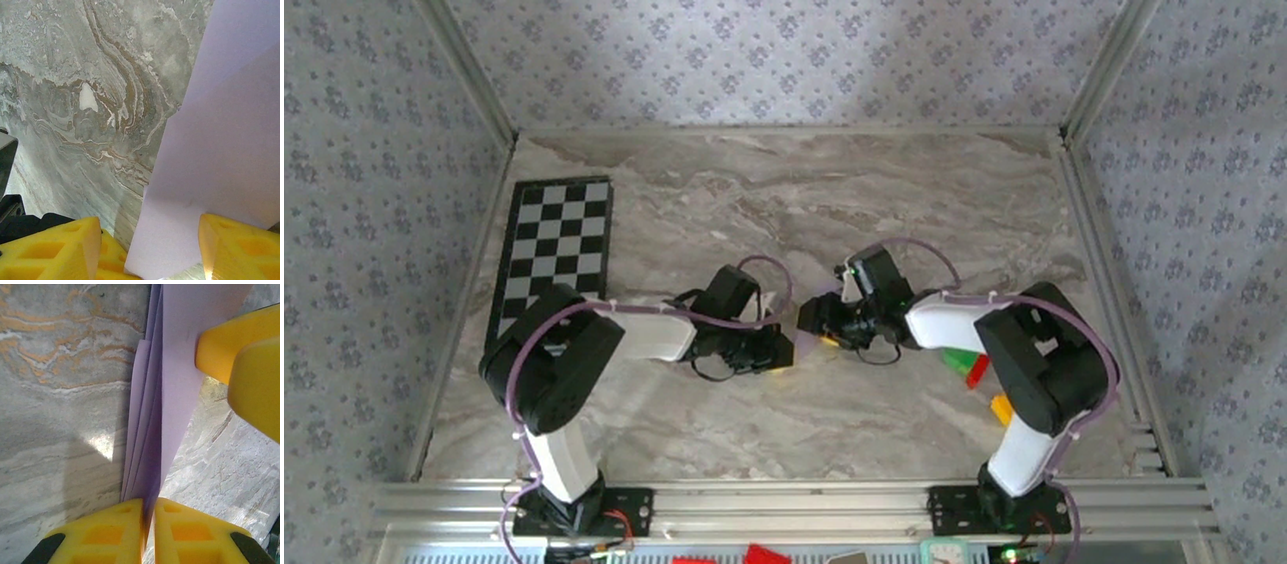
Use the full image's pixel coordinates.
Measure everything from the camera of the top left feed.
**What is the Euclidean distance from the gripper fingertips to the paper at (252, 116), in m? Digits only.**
0.058

